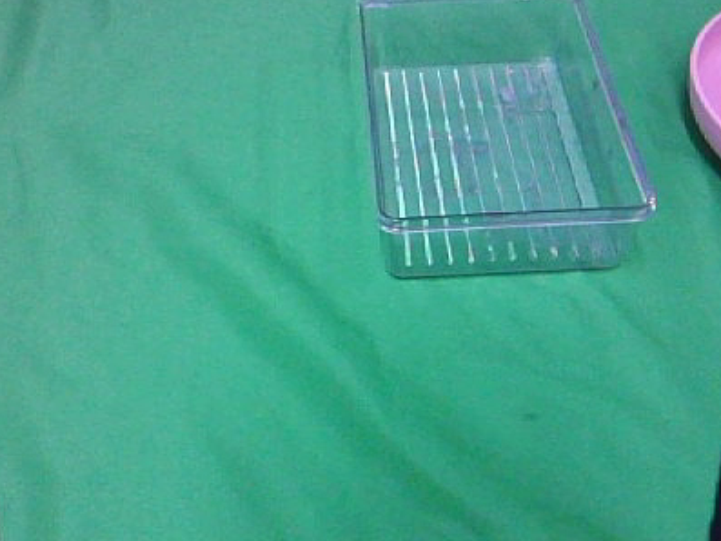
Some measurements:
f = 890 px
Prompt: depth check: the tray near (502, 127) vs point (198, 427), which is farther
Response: The tray near (502, 127) lies farther out.

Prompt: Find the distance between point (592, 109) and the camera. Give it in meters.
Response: 0.506 meters, roughly.

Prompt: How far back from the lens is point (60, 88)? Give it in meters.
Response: 0.560 meters.

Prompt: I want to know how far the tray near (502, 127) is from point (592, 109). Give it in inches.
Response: Estimated: 2.1 inches.

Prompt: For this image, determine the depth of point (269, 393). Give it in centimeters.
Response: 41.8 centimeters.

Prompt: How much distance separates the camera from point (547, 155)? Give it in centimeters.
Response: Looks like 51.8 centimeters.

